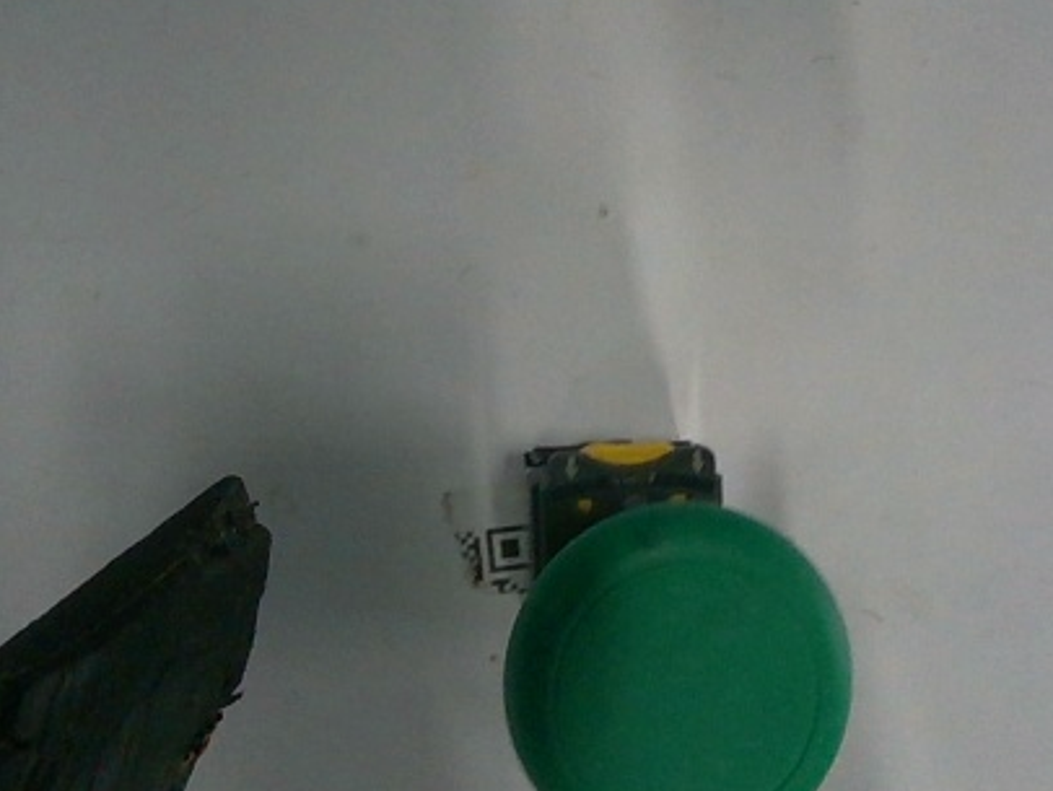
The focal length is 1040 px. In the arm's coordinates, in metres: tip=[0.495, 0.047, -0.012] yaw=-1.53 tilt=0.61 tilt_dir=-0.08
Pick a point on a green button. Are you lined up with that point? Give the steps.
Green button: at (680, 680)
Spot straight below the gripper: (674, 502)
Error right in the image ~ 0.001 m
Error up in the image ~ -0.019 m
Image right, in the arm's axes = (cos(yaw), sin(yaw)) = (cos(-1.53), sin(-1.53)) = (0.041, -0.999)
Image up, in the arm's axes = (-sin(yaw), cos(yaw)) = (0.999, 0.041)
Move = error right * image right + error up * image up = 0.001 * (0.041, -0.999) + (-0.019) * (0.999, 0.041) = (-0.019, -0.002) m
Goal = tip + move = (0.495, 0.047) + (-0.019, -0.002) = (0.476, 0.045) m
Length of the move = sqrt((-0.019)**2 + (-0.002)**2) = 0.019 m
Lined up (within 0.02 m)? 0.019 < 0.02, so yes
